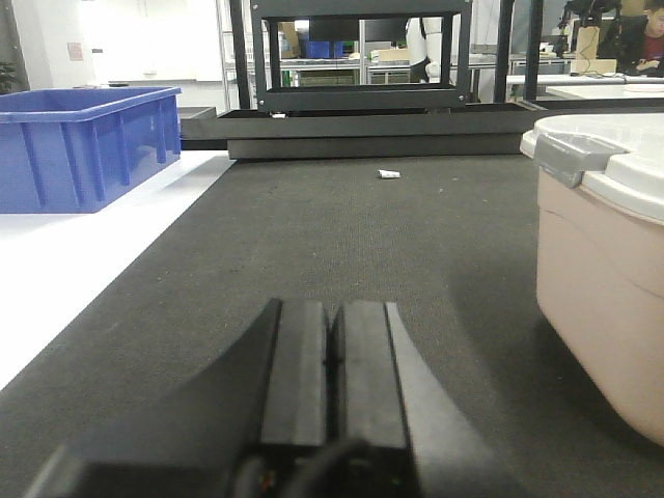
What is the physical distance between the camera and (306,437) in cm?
7.1

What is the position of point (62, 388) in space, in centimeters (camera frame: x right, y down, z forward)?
(-17.7, 11.3, 35.3)

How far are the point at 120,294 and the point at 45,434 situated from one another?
0.196 meters

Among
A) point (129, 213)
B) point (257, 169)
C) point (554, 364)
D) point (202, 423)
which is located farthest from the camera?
point (257, 169)

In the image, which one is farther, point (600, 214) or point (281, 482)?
point (600, 214)

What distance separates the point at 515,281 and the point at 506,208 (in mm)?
233

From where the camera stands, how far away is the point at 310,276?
0.511 metres

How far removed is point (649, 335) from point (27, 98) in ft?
3.321

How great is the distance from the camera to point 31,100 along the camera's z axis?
0.939 meters

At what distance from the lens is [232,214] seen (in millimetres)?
729

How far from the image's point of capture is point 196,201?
80.6 cm

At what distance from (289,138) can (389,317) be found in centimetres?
93.6

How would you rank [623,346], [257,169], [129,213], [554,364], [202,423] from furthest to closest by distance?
[257,169], [129,213], [554,364], [623,346], [202,423]

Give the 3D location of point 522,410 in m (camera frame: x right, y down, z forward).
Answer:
(0.124, 0.115, 0.315)

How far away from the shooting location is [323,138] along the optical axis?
3.329 ft

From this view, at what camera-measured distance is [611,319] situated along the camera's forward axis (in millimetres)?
291

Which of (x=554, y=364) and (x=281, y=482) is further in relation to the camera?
(x=554, y=364)

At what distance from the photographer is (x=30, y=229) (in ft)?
2.441

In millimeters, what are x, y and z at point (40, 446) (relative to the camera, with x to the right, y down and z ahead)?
(-164, 131, 301)

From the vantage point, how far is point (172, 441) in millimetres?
63

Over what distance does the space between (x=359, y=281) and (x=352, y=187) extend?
0.351 metres

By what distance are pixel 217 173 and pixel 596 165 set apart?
2.494 feet

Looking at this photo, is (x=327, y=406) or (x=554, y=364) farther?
(x=554, y=364)
